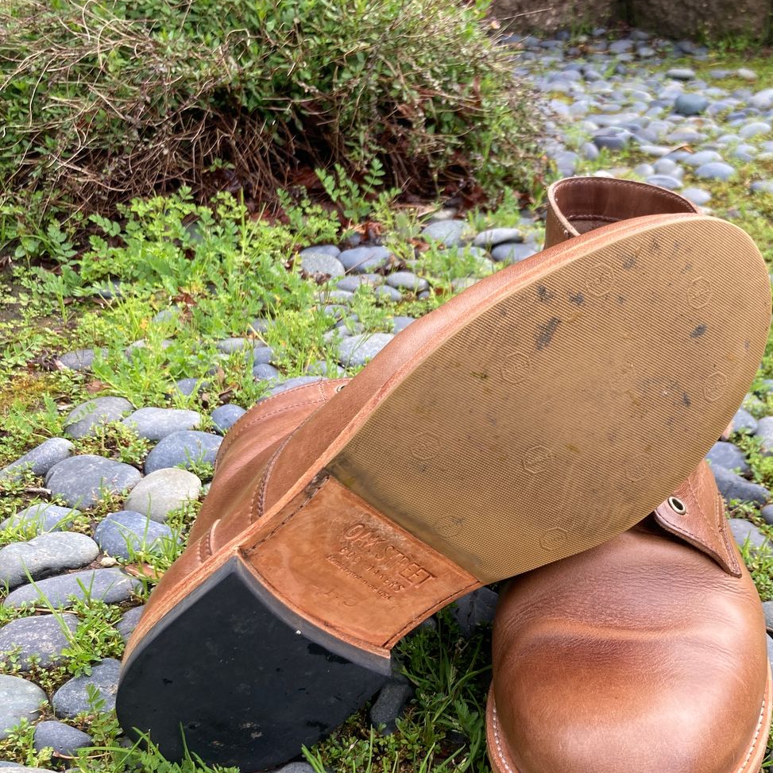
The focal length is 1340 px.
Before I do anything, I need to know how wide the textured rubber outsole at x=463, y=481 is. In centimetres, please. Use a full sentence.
Edge to edge, the textured rubber outsole at x=463, y=481 spans 9.0 centimetres.
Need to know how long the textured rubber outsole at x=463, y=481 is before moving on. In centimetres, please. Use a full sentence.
The maximum extent of the textured rubber outsole at x=463, y=481 is roughly 27.9 centimetres.
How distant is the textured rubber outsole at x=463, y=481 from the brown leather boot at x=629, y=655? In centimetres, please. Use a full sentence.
The Euclidean distance from the brown leather boot at x=629, y=655 to the textured rubber outsole at x=463, y=481 measures 9.7 centimetres.
